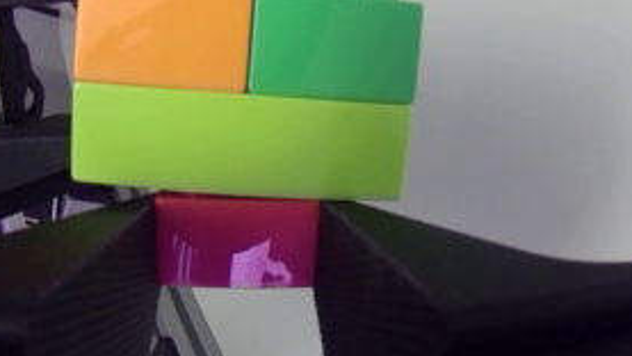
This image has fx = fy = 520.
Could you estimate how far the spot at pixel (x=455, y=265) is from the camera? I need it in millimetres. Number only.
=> 63
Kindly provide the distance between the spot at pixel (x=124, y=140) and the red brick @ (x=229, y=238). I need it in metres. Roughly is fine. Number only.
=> 0.03
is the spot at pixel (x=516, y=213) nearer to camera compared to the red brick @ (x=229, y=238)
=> Nope
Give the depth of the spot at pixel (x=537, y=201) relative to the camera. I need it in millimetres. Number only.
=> 234
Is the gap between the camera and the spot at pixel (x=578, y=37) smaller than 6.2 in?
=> Nope
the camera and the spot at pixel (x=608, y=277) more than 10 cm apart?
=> Nope
